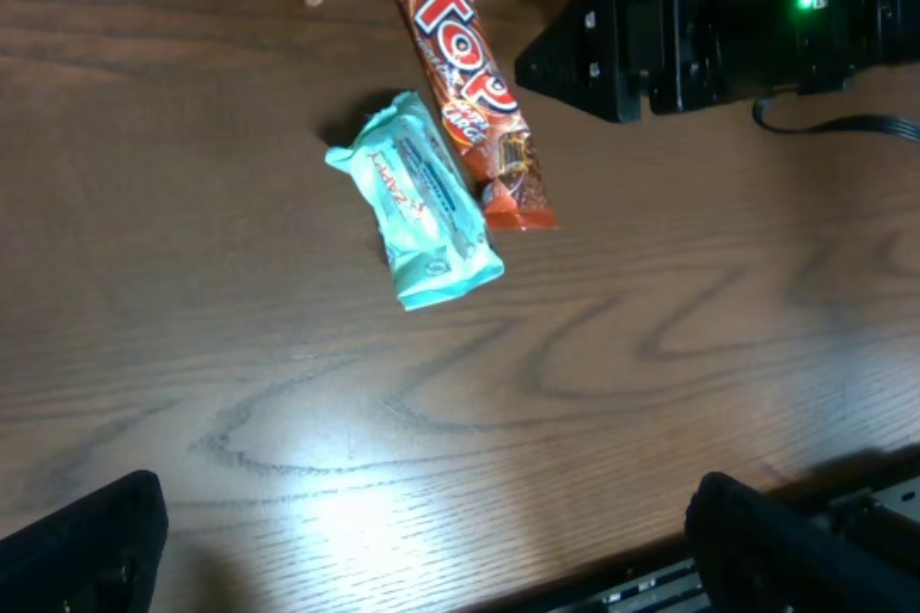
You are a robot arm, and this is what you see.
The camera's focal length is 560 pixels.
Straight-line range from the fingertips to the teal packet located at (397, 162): 23.6 cm.
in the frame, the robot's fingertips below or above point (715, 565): Above.
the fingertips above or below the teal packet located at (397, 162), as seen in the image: Below.
